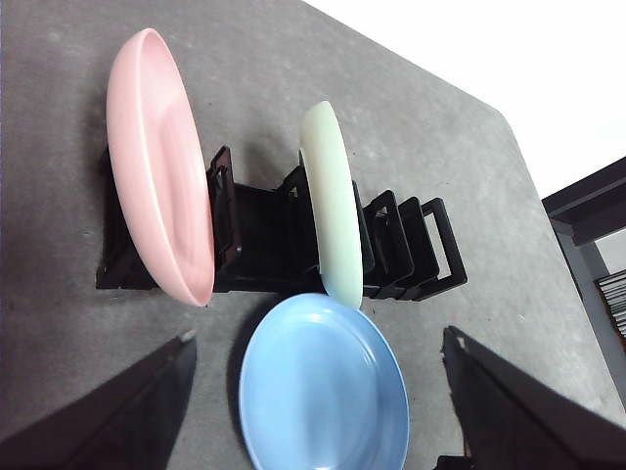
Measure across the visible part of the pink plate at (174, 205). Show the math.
Physical size ≈ 16.6 cm
Edges: (132, 38), (185, 302)
Size in the image = √((185 − 132)² + (302 − 38)²) = 269 px
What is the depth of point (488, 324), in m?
0.68
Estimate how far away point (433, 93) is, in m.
0.92
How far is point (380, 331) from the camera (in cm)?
53.4
